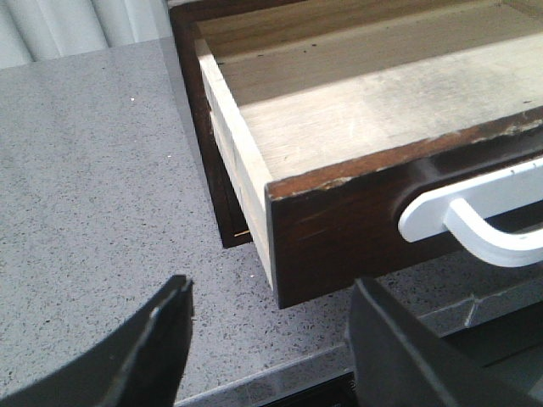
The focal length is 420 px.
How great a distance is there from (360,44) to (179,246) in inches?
9.50

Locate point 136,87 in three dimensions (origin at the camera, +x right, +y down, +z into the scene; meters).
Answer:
(-0.197, -0.143, 0.609)

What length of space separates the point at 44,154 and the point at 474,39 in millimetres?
476

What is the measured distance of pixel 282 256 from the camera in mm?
173

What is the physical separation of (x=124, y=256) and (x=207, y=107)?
17.5 centimetres

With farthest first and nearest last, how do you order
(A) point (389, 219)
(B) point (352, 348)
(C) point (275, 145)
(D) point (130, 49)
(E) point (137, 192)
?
(D) point (130, 49)
(E) point (137, 192)
(C) point (275, 145)
(A) point (389, 219)
(B) point (352, 348)

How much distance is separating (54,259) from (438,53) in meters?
0.382

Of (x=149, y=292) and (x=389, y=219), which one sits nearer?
(x=389, y=219)

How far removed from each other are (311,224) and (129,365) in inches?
4.09

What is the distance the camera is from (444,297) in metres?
0.322

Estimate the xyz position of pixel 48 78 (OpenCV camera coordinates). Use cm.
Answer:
(-34.3, -16.6, 64.8)

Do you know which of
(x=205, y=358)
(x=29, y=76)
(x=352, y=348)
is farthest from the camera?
(x=29, y=76)

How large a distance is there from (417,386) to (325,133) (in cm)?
22.7

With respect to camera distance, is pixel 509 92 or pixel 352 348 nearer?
pixel 352 348

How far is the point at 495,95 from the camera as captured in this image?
1.030 feet

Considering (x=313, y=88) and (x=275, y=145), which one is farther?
(x=313, y=88)

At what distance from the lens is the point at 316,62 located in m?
0.347

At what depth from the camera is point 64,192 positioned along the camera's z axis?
0.448 m

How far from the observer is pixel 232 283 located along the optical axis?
0.345 m

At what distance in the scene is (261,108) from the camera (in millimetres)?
303

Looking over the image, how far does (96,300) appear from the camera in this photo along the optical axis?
0.344m

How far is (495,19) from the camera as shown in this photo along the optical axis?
39.2 cm

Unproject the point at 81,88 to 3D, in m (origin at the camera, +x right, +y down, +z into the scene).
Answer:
(-0.279, -0.144, 0.618)
